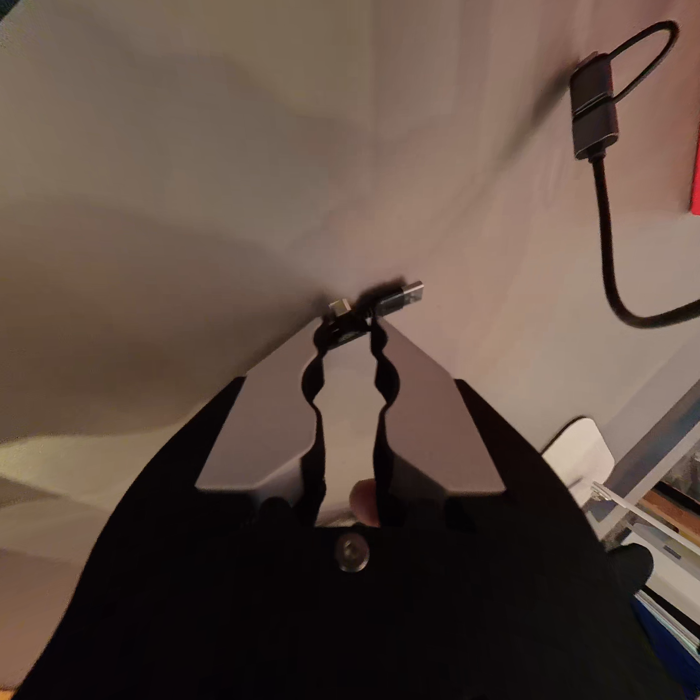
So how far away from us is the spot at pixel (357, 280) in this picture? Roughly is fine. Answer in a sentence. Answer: It's roughly 15 centimeters from the lens.
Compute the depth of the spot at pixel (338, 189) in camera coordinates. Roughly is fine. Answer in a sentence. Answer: The camera is 14 centimeters from the spot at pixel (338, 189).
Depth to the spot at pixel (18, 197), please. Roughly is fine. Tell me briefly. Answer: Estimated at 10 centimeters.
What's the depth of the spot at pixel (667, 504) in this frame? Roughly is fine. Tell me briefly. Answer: Roughly 189 centimeters.
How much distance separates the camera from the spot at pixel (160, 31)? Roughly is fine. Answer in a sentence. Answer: That's 10 centimeters.
